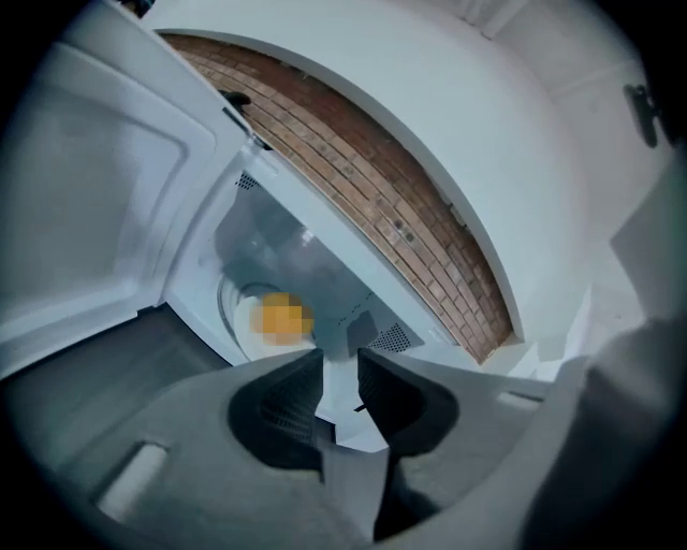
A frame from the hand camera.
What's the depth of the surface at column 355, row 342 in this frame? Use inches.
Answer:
About 11.8 inches
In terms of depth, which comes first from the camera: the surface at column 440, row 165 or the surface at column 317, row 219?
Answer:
The surface at column 317, row 219
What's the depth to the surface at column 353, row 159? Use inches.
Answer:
About 22.2 inches
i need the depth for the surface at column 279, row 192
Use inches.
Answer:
About 5.2 inches
